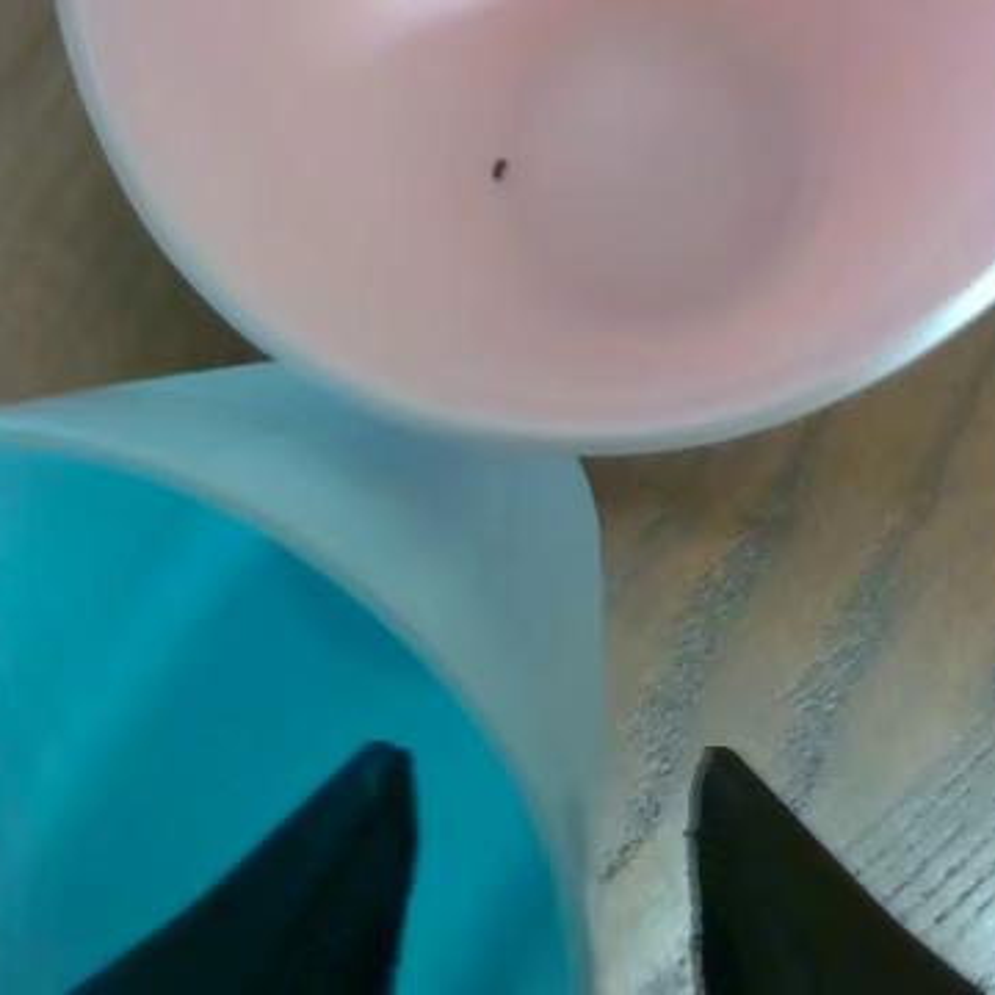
(1) What's the end-effector-frame vertical offset between the gripper's line and the pink cup? Use centimeters.
Solution: Up: 5.2 centimetres
(2) Approach-axis distance from fingertips to the pink cup, please. Use centimeters.
Solution: 7.3 centimetres
